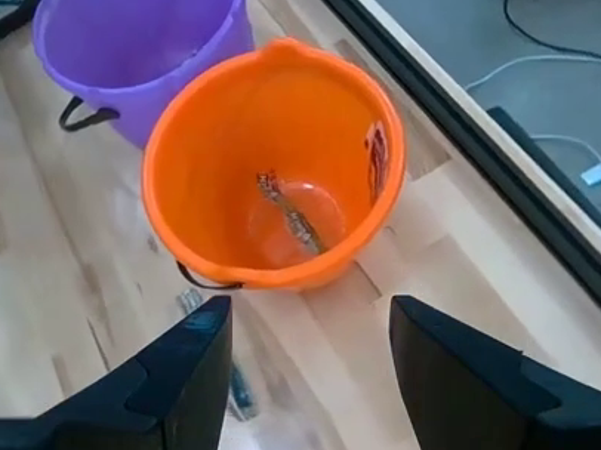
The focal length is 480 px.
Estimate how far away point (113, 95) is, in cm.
34.7
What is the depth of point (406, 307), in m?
0.099
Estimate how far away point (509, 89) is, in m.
1.358
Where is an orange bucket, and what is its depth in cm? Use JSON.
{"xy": [274, 169], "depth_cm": 41.1}
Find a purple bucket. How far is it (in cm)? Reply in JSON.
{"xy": [133, 33], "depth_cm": 47.5}
